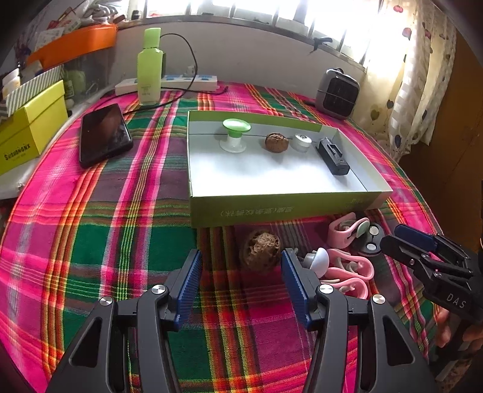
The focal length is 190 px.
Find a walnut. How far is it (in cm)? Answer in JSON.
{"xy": [260, 251], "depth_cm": 11.3}
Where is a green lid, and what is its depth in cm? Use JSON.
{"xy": [235, 126], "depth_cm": 19.6}
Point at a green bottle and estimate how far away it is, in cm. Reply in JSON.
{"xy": [150, 57], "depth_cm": 21.3}
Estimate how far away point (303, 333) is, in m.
0.102
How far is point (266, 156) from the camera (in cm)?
22.0
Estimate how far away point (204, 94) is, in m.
0.346
